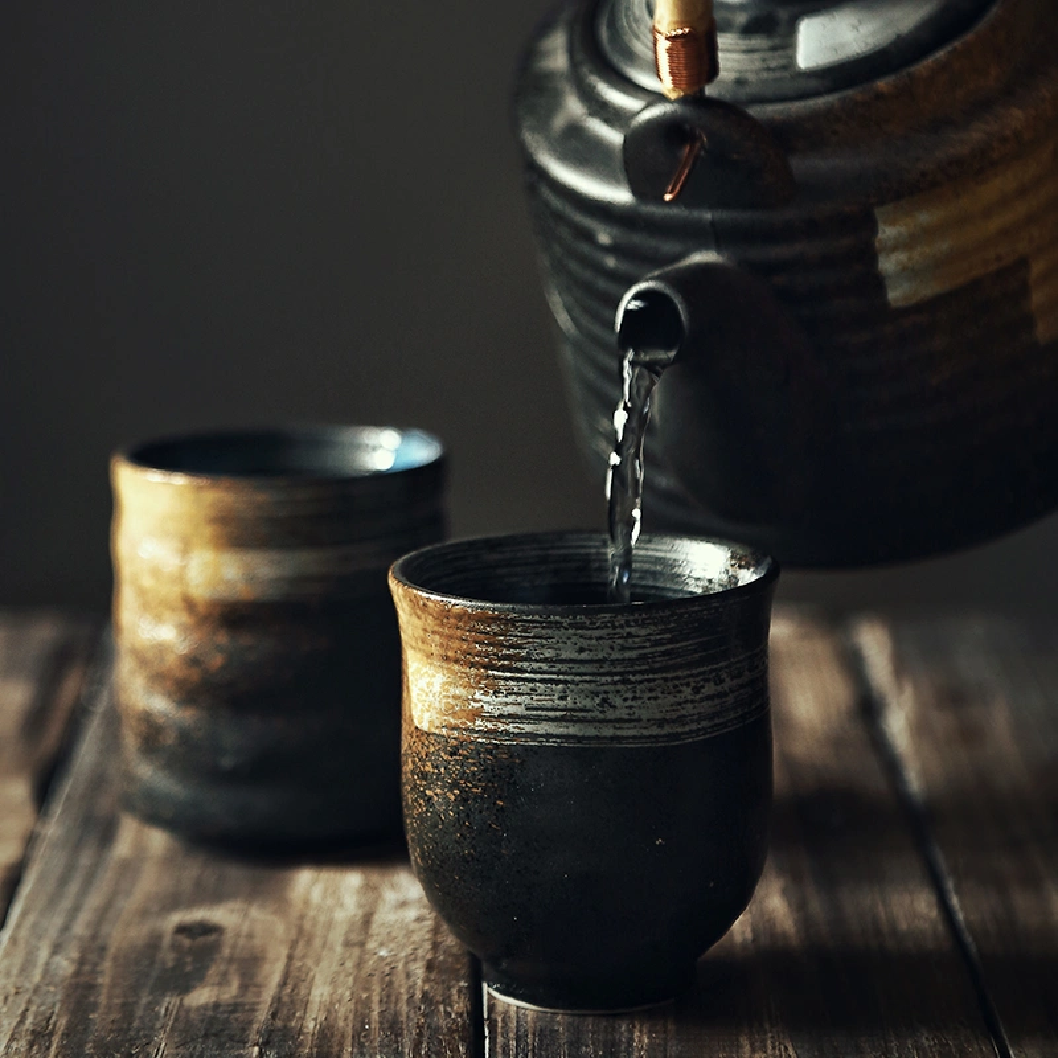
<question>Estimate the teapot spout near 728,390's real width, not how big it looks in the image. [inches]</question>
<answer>1.4 inches.</answer>
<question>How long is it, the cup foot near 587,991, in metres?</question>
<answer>0.040 metres.</answer>
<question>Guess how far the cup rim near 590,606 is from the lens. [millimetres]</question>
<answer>486 millimetres.</answer>
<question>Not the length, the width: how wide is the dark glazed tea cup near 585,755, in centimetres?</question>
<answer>7.0 centimetres.</answer>
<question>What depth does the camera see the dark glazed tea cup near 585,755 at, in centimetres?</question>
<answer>48.6 centimetres.</answer>
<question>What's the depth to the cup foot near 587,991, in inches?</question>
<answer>20.0 inches.</answer>
